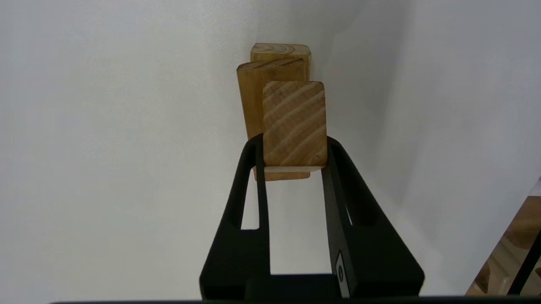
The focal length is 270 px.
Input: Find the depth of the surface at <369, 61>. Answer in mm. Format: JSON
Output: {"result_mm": 154}
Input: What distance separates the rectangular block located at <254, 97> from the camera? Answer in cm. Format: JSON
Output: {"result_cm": 11.1}
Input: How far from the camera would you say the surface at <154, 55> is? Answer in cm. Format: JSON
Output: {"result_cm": 15.7}
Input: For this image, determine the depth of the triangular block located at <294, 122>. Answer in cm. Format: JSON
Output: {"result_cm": 10.4}
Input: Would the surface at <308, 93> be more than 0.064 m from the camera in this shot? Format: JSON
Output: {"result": true}
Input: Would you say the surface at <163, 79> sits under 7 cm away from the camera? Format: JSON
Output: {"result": false}
